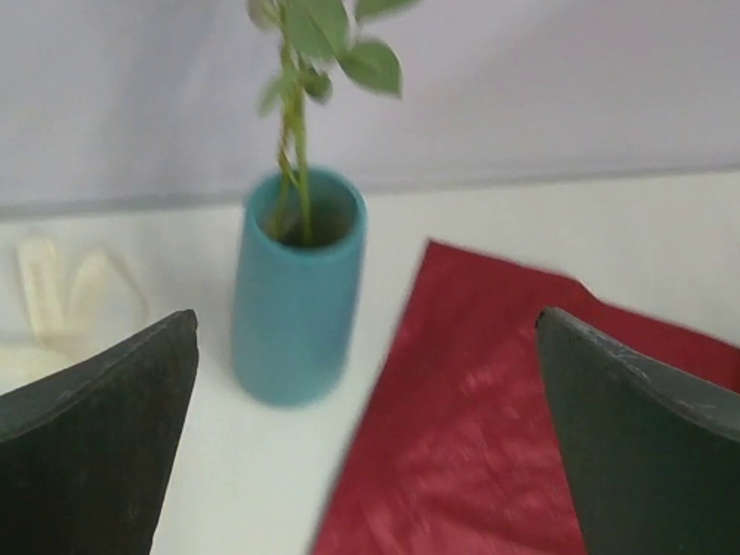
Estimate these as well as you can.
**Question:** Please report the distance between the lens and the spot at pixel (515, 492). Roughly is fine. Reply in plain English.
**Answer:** Estimated at 48 cm.

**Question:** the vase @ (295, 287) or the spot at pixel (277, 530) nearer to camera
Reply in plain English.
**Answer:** That would be the vase @ (295, 287).

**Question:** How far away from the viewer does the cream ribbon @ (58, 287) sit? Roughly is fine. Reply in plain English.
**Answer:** It's 51 cm away.

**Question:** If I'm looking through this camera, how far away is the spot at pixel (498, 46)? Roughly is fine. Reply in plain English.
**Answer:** About 51 cm from the camera.

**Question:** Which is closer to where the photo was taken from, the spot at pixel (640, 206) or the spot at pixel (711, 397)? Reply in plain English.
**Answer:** Going with the spot at pixel (711, 397).

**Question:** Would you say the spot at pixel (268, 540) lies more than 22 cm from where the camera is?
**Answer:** yes

